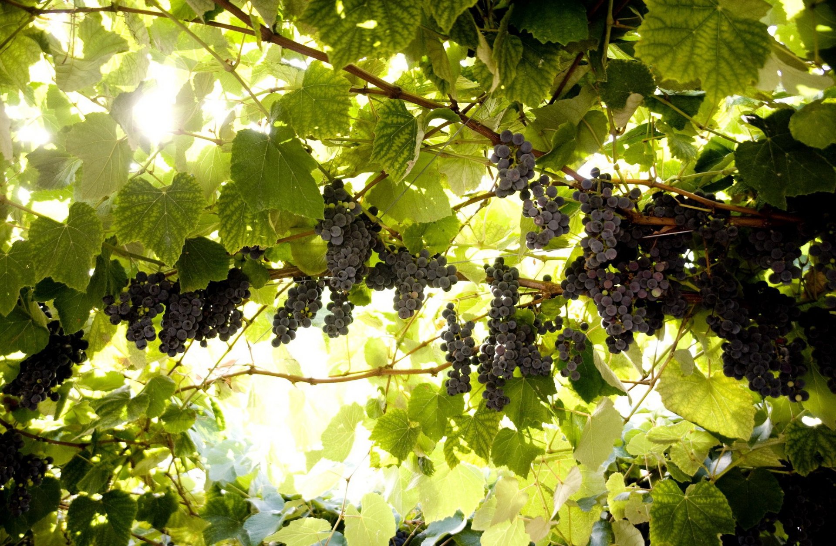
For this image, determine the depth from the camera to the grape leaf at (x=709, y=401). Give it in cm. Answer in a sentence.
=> The grape leaf at (x=709, y=401) is at a depth of 99.2 cm.
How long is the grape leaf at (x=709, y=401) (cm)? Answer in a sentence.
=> The maximum extent of the grape leaf at (x=709, y=401) is roughly 14.3 cm.
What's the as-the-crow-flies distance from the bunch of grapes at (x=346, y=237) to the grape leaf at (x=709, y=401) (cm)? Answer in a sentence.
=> The actual distance between the bunch of grapes at (x=346, y=237) and the grape leaf at (x=709, y=401) is close to 55.9 cm.
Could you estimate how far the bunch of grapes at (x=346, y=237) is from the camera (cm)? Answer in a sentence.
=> The camera sees the bunch of grapes at (x=346, y=237) at a depth of 88.9 cm.
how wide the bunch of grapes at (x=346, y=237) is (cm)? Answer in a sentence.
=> Width-wise, the bunch of grapes at (x=346, y=237) comes in at 7.3 cm.
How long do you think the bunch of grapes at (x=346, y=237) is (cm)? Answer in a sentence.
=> Judging from the image, the bunch of grapes at (x=346, y=237) is about 13.7 cm long.
